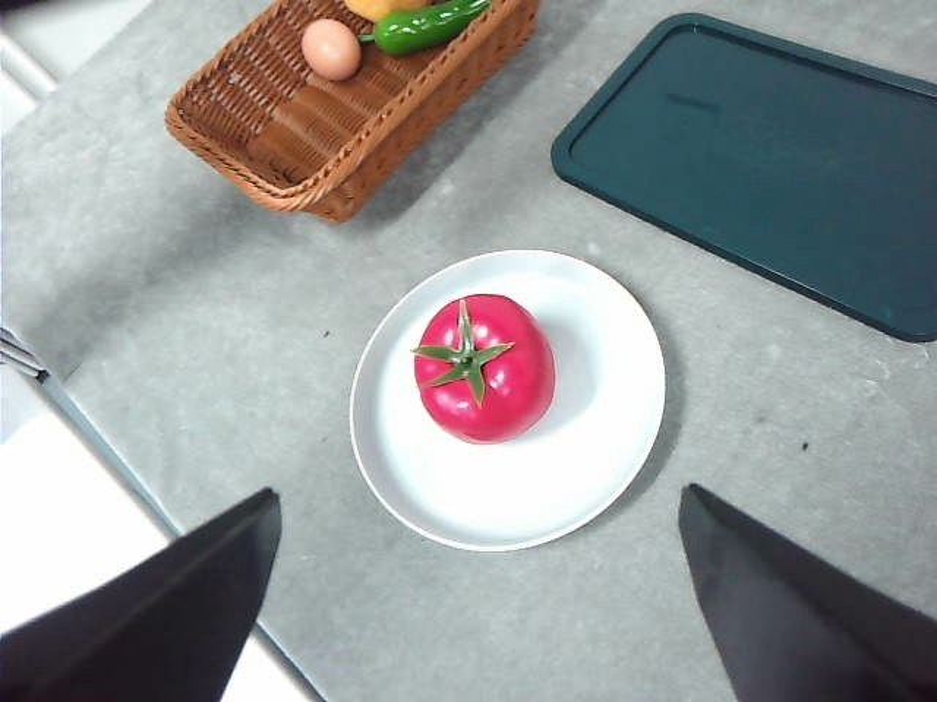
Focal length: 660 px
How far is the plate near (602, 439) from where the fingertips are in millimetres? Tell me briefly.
Distance from the fingertips to the plate: 251 mm.
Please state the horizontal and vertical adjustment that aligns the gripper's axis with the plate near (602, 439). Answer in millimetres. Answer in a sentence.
The gripper should go 67 mm to the right and 106 mm down.
